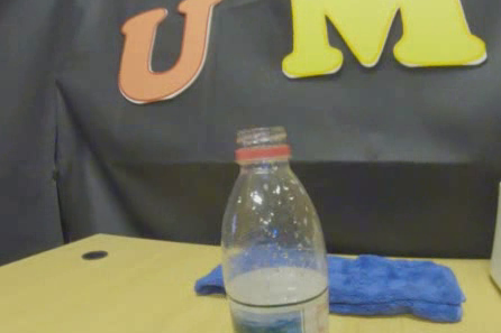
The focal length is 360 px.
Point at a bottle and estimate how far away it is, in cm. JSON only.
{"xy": [272, 237], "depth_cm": 20.5}
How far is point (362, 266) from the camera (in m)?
0.555
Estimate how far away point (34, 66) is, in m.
0.990
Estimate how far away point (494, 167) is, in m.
0.497
